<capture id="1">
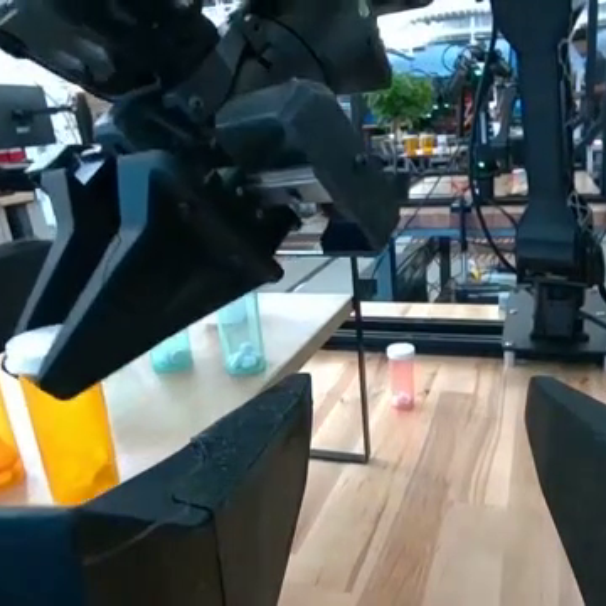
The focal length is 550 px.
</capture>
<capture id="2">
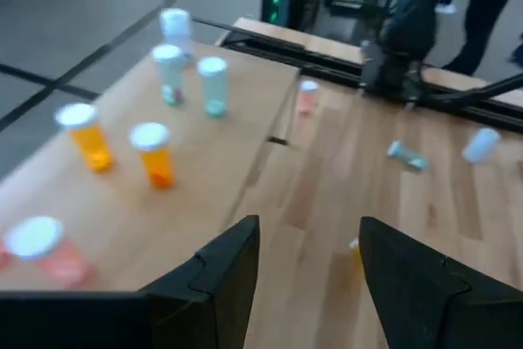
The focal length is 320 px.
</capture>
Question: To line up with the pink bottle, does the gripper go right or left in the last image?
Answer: left

